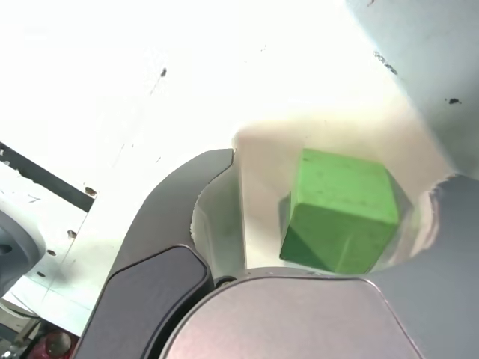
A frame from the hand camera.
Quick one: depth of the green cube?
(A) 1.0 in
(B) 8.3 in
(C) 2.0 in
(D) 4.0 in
(D)
